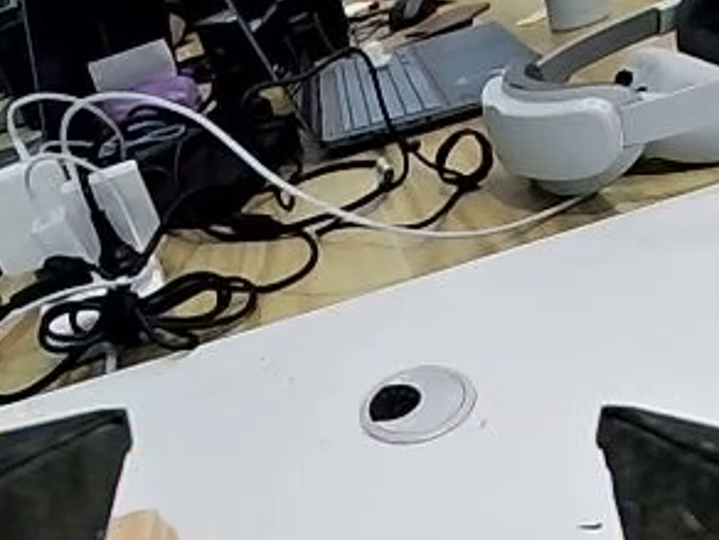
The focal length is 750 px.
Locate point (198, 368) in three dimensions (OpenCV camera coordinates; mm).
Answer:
(-97, 60, 446)

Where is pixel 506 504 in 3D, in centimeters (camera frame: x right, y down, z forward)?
(5.8, 9.3, 28.7)

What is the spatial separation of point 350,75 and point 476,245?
491 millimetres

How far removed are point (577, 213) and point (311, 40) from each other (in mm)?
743

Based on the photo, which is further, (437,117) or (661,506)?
(437,117)

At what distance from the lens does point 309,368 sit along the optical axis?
41.2cm

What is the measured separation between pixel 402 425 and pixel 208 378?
0.14 metres

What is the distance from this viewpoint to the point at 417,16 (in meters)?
1.18

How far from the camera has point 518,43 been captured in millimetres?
874

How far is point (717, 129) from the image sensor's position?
0.49 metres

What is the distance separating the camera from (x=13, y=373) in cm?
52.1

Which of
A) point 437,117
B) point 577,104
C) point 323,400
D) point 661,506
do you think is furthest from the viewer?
point 437,117

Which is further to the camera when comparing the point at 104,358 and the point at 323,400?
the point at 104,358

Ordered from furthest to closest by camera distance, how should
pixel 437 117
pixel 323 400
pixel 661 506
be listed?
pixel 437 117 → pixel 323 400 → pixel 661 506

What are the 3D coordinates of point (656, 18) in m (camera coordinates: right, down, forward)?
(0.233, -0.194, 0.625)

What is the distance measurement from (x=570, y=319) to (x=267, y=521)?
0.19 m

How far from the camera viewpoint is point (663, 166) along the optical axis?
0.53 metres

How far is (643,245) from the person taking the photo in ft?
1.42

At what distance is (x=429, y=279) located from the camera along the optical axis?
46.4 centimetres

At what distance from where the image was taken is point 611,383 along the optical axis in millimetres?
334

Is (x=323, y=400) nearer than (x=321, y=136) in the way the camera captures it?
Yes

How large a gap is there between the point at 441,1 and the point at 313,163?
640 mm

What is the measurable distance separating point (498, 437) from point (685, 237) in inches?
7.24
